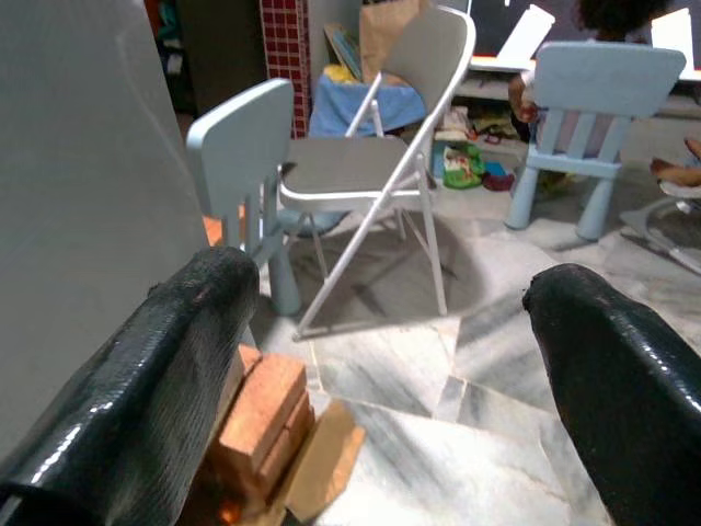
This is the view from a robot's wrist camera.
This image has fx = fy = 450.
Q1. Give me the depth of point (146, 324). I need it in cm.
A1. 6.6 cm

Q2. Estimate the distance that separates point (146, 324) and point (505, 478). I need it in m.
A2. 0.945 m

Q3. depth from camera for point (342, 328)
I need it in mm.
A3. 1163 mm

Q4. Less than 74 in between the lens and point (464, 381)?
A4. yes

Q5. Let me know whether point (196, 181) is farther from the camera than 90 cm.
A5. no

